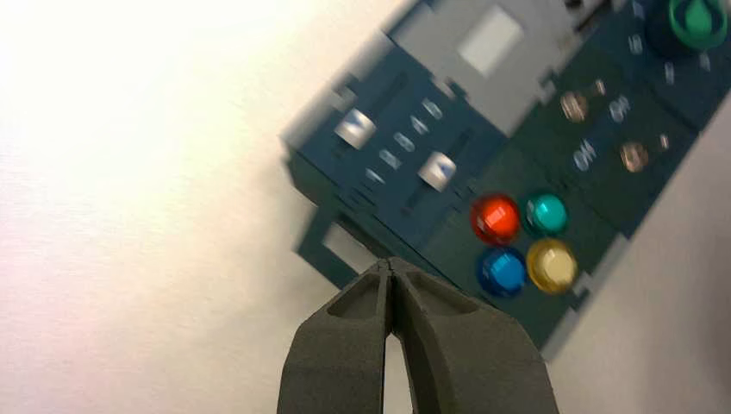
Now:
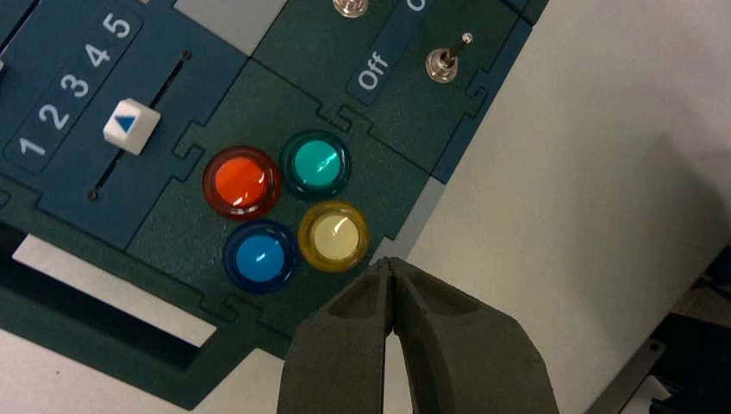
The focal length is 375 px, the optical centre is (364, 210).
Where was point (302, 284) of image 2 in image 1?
[524, 295]
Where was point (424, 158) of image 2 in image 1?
[615, 219]
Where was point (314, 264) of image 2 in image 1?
[536, 282]
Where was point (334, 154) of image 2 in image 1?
[556, 207]
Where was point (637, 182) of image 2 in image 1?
out of view
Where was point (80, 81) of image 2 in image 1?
[407, 139]
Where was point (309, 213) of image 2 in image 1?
[536, 245]
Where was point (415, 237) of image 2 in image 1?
[606, 276]
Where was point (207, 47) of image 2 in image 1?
[482, 128]
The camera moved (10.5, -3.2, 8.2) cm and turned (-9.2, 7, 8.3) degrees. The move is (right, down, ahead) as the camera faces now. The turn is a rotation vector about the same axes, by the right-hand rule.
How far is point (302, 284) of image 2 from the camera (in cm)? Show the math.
In image 1: (524, 295)
Lens distortion: small
Without the rotation = (524, 295) rotated by (9.2, -7, -8.3) degrees = (476, 212)
Parallax in x = 476 − 302 = 174 px
Pixels from centre = 476 − 364 = 112 px
Depth = (focal length × move right − pixels from centre × move ahead) / parallax = (375 × 10.5 − 112 × 8.2) / 174 = (3937.5 − 918.4) / 174 = 3019.1 / 174 = 17.4 cm
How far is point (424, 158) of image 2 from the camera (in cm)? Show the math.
In image 1: (615, 219)
Lens distortion: small
Without the rotation = (615, 219) rotated by (9.2, -7, -8.3) degrees = (551, 129)
Parallax in x = 551 − 424 = 127 px
Pixels from centre = 551 − 364 = 187 px
Depth = (focal length × move right − pixels from centre × move ahead) / parallax = (375 × 10.5 − 187 × 8.2) / 127 = (3937.5 − 1533.4) / 127 = 2404.1 / 127 = 18.9 cm
